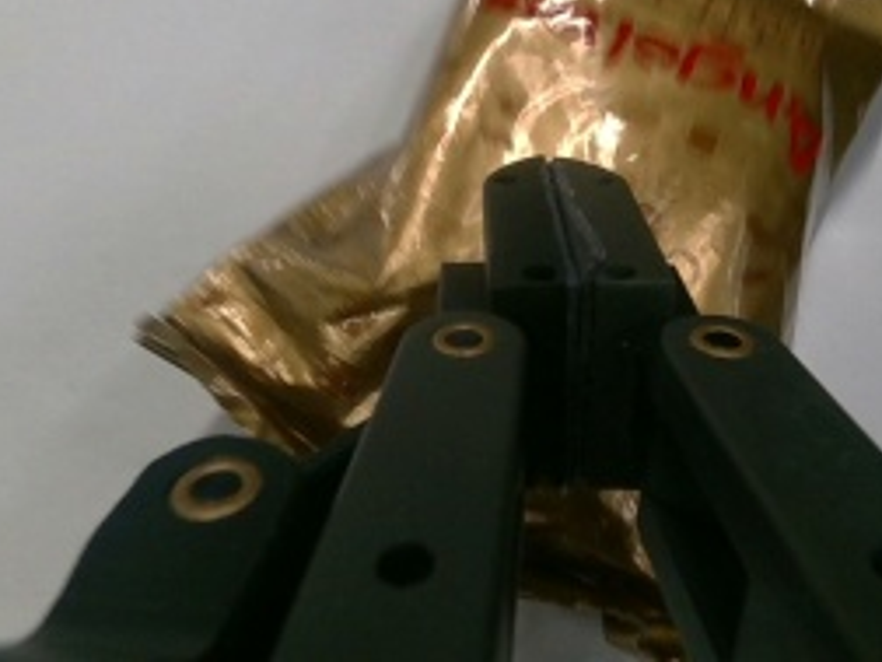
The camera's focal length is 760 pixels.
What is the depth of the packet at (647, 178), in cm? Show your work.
Real size ≈ 7.4 cm
Endpoints: (459, 12), (786, 302)
Size in the image = √((786 − 459)² + (302 − 12)²) = 437 px
Depth = focal length × real size ÷ size in the image = 760 × 7.4 ÷ 437 = 12.9 cm
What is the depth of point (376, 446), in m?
0.060
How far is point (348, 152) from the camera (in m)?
0.157
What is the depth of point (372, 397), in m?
0.097
